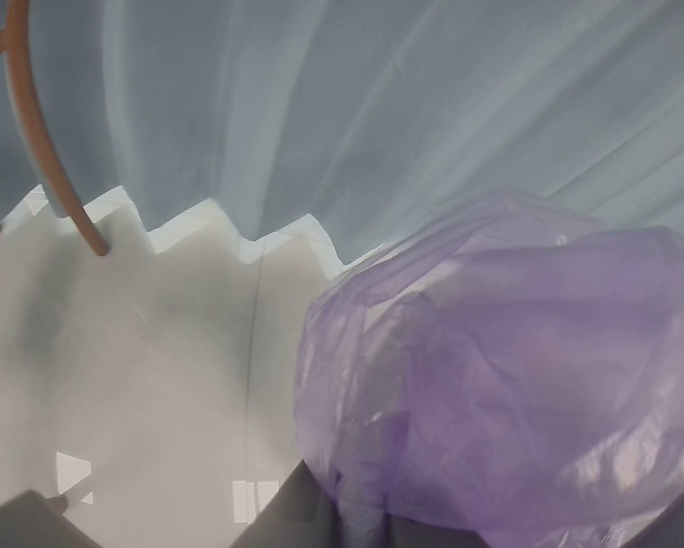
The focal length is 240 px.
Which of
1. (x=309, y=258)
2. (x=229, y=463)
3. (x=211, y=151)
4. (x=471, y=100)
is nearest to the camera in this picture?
(x=471, y=100)

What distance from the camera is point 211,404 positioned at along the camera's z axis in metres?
0.30

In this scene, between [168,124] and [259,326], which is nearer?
[168,124]

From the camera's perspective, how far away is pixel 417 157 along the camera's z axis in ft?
1.02

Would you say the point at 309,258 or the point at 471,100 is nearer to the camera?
the point at 471,100

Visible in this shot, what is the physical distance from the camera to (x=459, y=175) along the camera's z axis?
40.6cm

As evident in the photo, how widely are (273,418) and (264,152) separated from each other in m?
0.39

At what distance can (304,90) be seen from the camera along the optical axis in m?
0.23

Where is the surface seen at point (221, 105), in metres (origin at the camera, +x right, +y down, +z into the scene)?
(-0.170, -0.241, 0.285)

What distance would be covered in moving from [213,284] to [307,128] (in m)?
0.29

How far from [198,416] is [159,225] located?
0.33 m

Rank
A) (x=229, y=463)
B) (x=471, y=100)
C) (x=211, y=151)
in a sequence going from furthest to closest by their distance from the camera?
1. (x=211, y=151)
2. (x=229, y=463)
3. (x=471, y=100)

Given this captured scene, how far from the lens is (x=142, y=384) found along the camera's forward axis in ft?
0.93

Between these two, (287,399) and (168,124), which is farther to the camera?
(287,399)

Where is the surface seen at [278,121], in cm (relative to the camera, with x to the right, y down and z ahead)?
(-7.4, -17.9, 25.5)

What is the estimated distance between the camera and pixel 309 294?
470 mm

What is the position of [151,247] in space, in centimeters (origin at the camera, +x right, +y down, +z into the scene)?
(-36.0, -6.0, 38.7)

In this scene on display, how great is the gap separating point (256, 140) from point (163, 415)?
0.41 meters

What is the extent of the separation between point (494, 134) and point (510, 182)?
86 millimetres

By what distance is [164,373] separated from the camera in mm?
302

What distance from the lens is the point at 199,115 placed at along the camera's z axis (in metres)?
0.28

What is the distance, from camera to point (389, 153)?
1.115ft

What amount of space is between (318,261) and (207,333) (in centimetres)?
26.5
